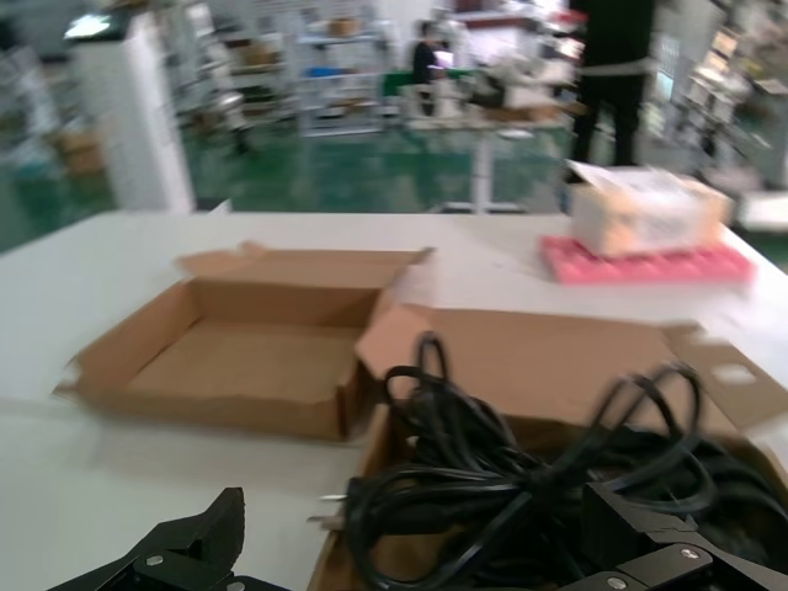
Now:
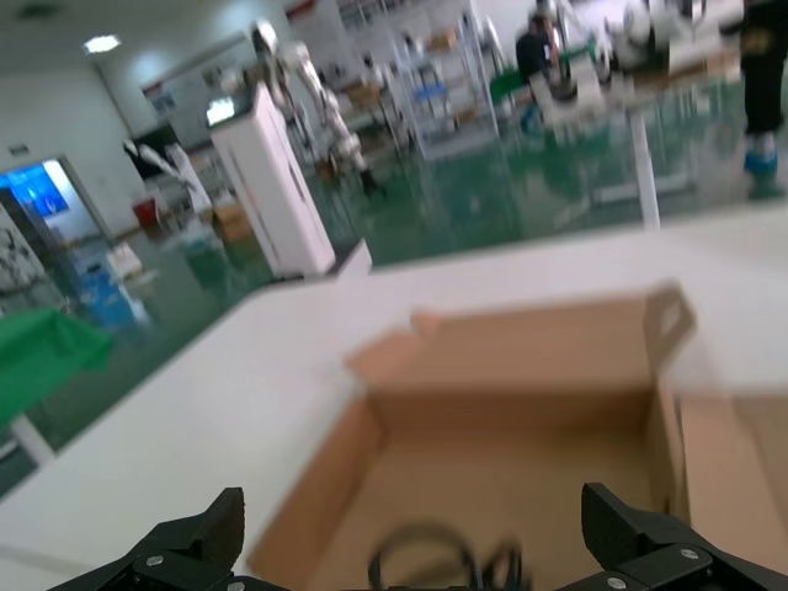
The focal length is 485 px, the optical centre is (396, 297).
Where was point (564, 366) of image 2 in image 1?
[339, 281]
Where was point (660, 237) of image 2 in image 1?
[445, 221]
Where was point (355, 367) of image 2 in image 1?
[184, 264]
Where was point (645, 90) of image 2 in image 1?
[487, 117]
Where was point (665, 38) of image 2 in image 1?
[509, 82]
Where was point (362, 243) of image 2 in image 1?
[227, 201]
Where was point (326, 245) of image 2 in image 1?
[188, 194]
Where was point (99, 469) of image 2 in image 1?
out of view
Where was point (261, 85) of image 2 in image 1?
[141, 12]
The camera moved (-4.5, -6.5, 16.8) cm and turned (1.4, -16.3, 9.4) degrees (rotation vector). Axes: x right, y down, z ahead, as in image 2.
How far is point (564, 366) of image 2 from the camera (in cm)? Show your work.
Same point in image 1: (339, 281)
Lens distortion: small
Without the rotation = (339, 281) rotated by (-1.4, 16.3, -9.4) degrees = (476, 291)
Parallax in x = 476 - 564 = -88 px
Pixels from centre = 476 - 396 = 80 px
Depth = (focal length · move right - pixels from centre · move ahead) / parallax = (485 · (-4.5) - 80 · 16.8) / (-88) = (-2182.5 - 1344) / (-88) = -3526.5 / (-88) = 40.1 cm
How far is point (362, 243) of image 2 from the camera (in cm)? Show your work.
Same point in image 1: (227, 201)
Lens distortion: small
Without the rotation = (227, 201) rotated by (-1.4, 16.3, -9.4) degrees = (360, 235)
Parallax in y = 235 - 243 = -8 px, too small to triangulate
Estimated depth ≈ 266.7 cm
